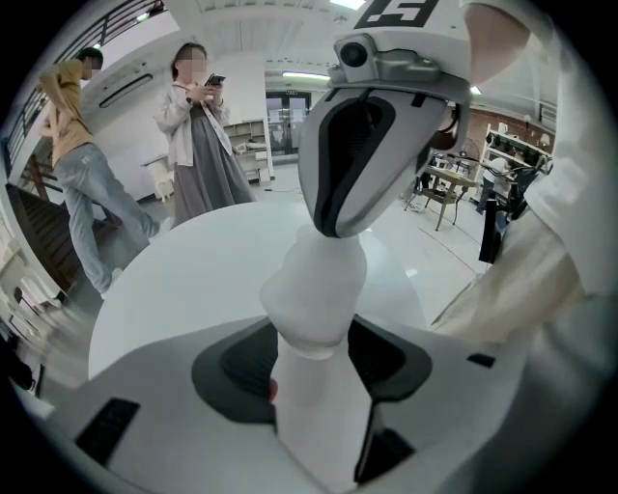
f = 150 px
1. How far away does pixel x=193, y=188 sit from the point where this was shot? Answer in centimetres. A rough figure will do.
71 centimetres
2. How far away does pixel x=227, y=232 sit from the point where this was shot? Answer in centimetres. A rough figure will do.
26 centimetres
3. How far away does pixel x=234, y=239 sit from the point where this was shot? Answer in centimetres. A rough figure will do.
25 centimetres
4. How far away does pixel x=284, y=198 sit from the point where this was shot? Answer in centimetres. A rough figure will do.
230 centimetres
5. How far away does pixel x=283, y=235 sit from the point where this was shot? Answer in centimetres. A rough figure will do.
25 centimetres
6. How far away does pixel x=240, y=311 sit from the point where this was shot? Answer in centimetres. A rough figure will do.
15 centimetres
